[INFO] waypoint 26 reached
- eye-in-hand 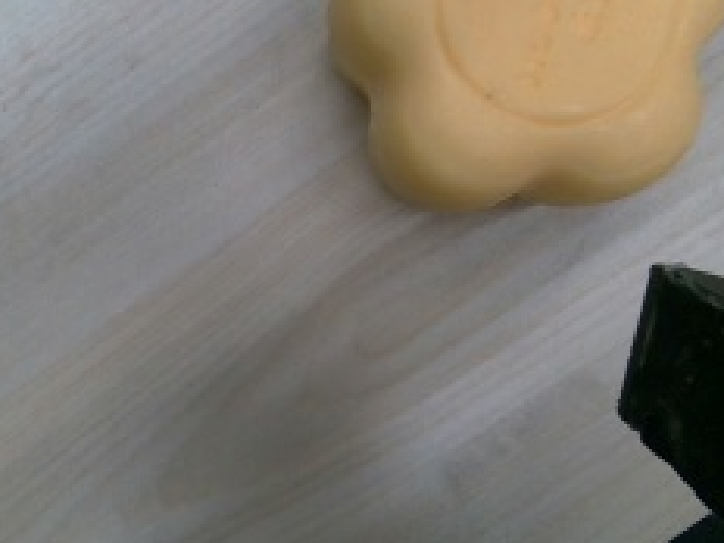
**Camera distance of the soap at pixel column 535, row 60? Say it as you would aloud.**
eleven centimetres

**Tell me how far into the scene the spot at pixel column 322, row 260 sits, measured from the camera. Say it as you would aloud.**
fourteen centimetres

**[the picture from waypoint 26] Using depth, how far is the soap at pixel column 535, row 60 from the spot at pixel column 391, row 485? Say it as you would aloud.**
nine centimetres

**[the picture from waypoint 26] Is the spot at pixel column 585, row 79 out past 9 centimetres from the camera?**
yes

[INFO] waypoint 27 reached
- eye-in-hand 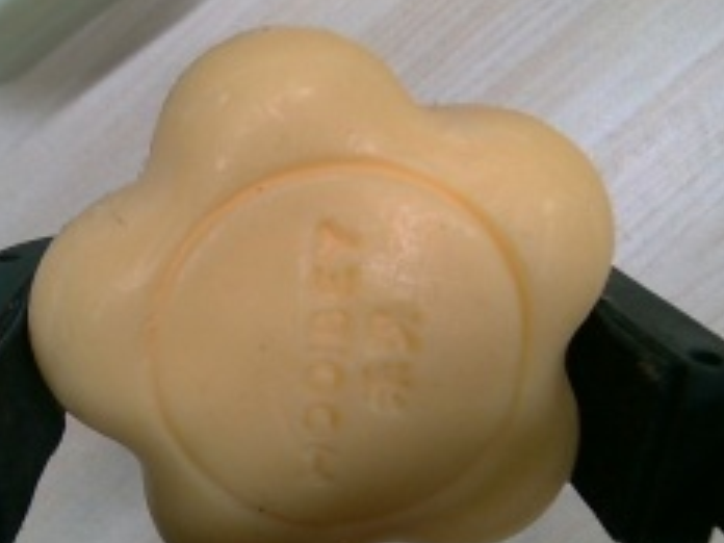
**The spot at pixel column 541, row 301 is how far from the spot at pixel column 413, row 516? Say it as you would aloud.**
three centimetres

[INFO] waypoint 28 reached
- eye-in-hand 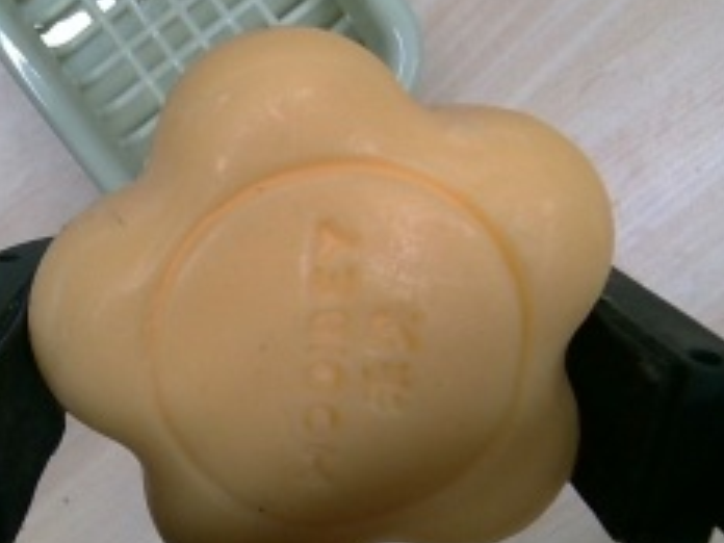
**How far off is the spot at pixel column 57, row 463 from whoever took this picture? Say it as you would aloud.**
nineteen centimetres

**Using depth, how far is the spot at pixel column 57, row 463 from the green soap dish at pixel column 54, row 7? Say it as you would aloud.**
thirteen centimetres

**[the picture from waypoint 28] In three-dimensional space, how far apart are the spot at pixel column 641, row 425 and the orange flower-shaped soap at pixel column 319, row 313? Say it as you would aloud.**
four centimetres

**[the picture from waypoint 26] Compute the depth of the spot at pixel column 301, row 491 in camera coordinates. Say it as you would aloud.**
fourteen centimetres

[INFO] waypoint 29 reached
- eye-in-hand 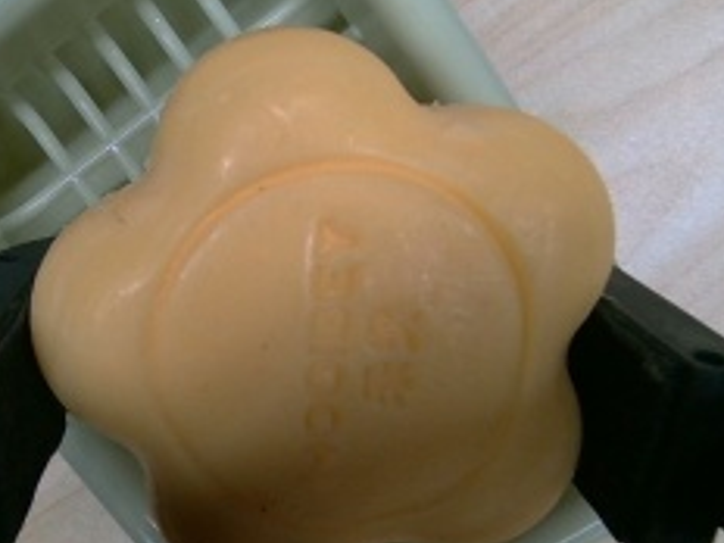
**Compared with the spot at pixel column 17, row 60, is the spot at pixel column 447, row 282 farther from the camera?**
no

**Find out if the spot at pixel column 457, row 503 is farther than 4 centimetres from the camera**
yes

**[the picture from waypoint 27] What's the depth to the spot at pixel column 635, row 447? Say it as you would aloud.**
eight centimetres

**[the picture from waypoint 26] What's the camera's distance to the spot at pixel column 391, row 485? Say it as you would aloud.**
fifteen centimetres

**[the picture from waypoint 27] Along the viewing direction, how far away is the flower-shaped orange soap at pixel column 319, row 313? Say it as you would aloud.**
seven centimetres

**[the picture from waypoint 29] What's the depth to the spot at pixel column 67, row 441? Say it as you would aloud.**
nine centimetres

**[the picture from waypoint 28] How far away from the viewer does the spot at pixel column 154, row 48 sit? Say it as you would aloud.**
eighteen centimetres

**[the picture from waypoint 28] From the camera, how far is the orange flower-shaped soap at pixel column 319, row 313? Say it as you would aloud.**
seven centimetres

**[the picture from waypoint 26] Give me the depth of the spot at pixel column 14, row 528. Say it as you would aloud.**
thirteen centimetres

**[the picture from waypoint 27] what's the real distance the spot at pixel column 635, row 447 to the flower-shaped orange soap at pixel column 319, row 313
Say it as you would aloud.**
four centimetres

